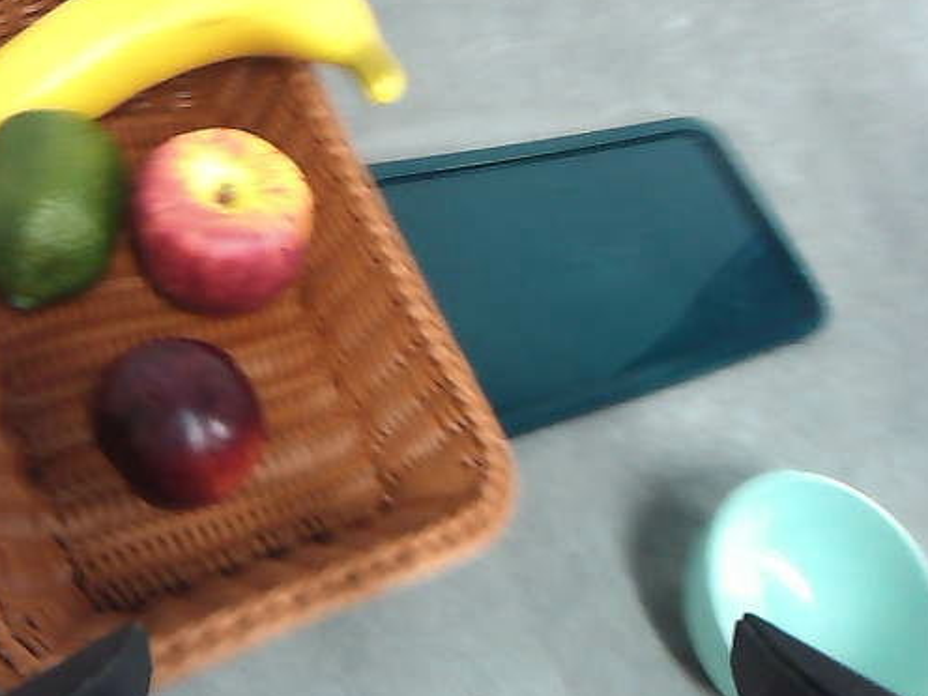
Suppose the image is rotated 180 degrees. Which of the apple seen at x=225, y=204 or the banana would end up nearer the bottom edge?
the banana
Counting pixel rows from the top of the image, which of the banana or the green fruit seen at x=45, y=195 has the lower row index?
the banana
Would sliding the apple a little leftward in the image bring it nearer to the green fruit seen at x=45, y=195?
yes
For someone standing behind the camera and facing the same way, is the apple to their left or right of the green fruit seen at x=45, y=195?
right
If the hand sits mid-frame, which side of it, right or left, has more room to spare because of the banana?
right
